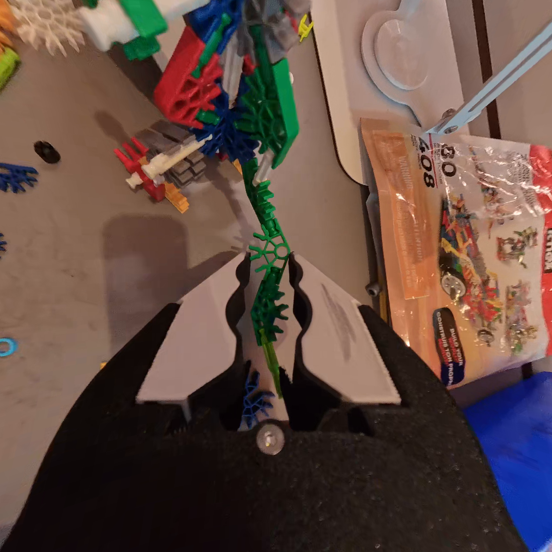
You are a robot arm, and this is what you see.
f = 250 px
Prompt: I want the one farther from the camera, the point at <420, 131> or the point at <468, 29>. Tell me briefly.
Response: I'd go with the point at <468, 29>.

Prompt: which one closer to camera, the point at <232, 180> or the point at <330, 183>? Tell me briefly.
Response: The point at <232, 180> sits closer.

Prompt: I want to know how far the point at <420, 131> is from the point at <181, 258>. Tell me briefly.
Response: Around 9.8 in, point to point.

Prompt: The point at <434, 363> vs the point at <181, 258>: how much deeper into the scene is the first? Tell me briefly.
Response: About 1.7 in.

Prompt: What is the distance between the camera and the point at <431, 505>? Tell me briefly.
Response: 1.7 in or so.

